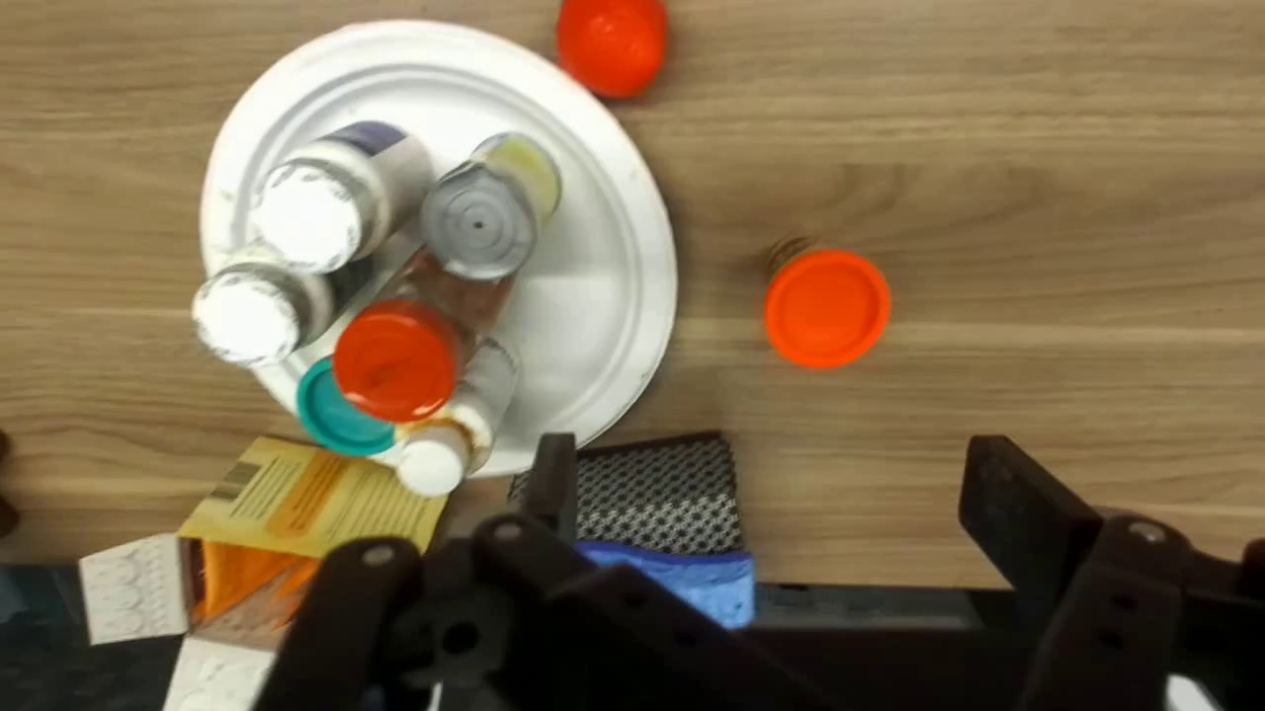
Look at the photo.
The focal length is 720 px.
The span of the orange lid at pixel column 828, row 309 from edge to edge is 5 centimeters.
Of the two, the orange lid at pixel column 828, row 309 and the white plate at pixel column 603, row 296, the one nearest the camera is the orange lid.
